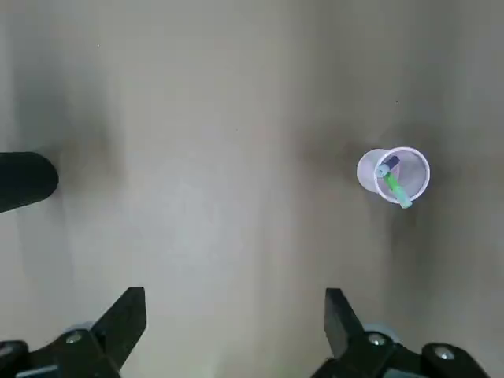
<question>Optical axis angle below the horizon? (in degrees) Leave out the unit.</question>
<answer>82</answer>
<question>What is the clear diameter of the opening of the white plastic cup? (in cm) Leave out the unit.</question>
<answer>8.0</answer>
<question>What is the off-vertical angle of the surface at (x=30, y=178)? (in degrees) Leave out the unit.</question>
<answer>6</answer>
